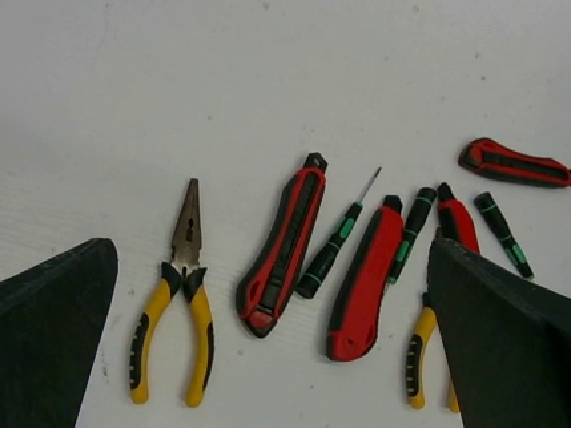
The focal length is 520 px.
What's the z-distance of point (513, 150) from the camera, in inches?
21.2
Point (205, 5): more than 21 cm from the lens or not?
Yes
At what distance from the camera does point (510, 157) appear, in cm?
52.7
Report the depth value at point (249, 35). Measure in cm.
45.5
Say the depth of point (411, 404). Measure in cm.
43.0
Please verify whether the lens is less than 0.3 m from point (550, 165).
No
